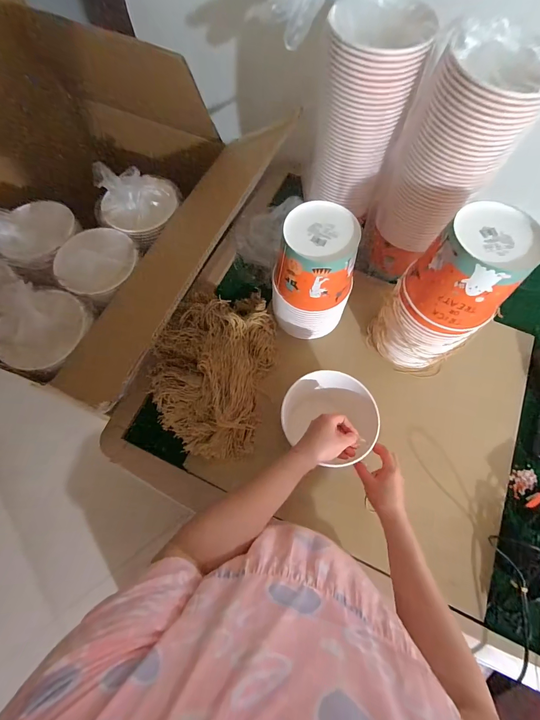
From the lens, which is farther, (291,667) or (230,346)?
(230,346)

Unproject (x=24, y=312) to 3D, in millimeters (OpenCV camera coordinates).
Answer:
(-444, -86, 585)

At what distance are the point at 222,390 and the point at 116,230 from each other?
15.83 inches

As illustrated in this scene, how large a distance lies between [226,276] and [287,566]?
2.095 ft

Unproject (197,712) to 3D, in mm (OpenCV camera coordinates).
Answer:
(-46, 222, 204)

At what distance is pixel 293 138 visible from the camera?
64.6 cm

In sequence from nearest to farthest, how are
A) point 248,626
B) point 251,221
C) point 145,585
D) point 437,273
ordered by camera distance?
1. point 248,626
2. point 145,585
3. point 437,273
4. point 251,221

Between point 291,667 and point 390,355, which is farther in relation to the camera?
point 390,355

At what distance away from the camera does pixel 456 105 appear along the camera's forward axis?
465 millimetres

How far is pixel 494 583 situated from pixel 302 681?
0.530m

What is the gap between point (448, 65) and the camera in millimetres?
442

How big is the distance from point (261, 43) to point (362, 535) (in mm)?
1085

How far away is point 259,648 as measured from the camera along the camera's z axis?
0.257 metres

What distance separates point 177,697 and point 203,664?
1.06 inches

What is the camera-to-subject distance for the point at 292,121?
0.629 metres

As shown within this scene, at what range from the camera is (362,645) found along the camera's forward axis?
0.296 meters

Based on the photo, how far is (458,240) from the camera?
456 mm

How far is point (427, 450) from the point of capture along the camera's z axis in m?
0.675

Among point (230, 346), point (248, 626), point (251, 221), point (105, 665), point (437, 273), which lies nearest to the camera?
point (105, 665)

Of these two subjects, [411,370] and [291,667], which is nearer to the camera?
[291,667]

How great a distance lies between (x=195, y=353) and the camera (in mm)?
671

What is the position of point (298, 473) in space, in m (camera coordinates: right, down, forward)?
(0.041, 0.165, 0.470)

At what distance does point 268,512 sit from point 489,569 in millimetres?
459
